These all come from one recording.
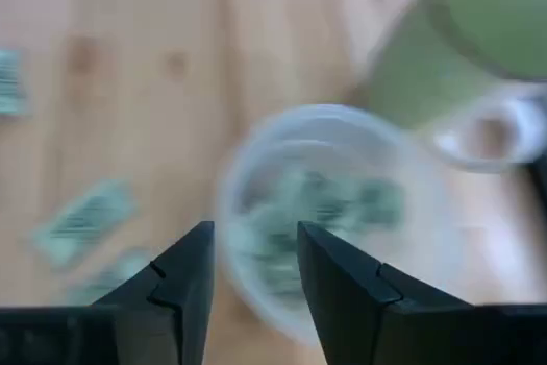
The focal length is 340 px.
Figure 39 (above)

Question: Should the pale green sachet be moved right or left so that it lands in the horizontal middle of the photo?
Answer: Right

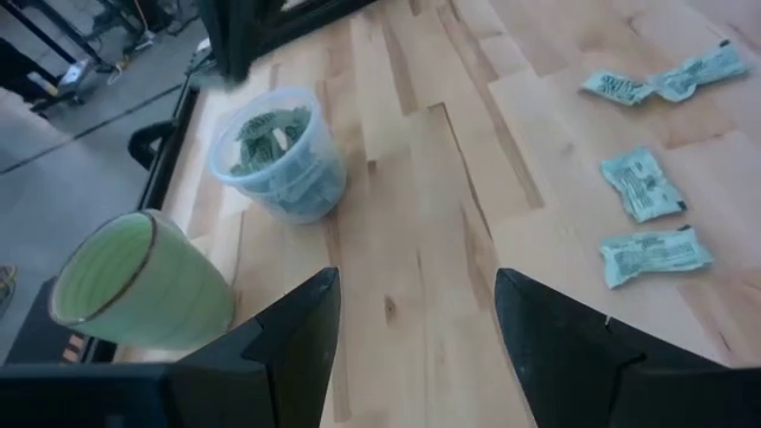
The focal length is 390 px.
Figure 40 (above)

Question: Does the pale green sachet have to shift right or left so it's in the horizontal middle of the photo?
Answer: Left

